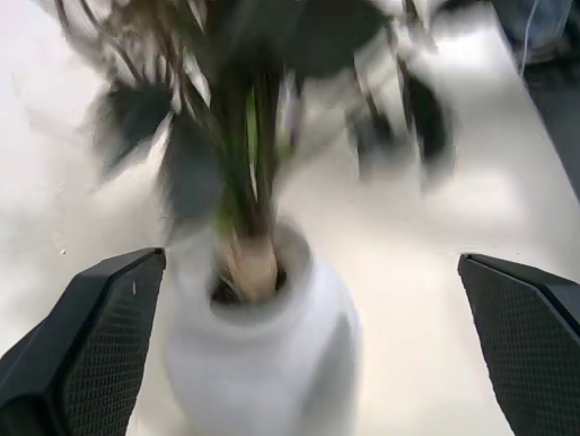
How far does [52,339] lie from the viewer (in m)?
0.062

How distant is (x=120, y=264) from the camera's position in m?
0.085

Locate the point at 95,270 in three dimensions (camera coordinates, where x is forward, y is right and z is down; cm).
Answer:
(8.2, -3.6, 1.0)

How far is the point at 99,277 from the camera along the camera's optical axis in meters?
0.077

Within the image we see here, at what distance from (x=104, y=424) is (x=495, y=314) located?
0.243ft

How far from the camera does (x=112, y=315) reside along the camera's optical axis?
0.071 m

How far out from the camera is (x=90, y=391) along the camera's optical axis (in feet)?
0.208

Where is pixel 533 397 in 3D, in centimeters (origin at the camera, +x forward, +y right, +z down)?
(7.4, 4.1, 3.0)

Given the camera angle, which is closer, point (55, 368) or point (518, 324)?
point (55, 368)

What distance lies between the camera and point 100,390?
6.6 cm

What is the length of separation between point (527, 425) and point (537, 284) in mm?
24

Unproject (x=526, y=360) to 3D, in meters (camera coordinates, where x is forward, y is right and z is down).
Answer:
(0.076, 0.041, 0.025)

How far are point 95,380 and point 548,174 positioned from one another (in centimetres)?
36.9

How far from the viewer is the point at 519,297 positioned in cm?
8.0

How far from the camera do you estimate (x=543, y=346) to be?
0.072 m

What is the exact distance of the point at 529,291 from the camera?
7.7cm

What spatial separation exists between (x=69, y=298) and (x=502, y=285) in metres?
0.079

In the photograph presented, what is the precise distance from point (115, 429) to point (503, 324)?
0.238 ft
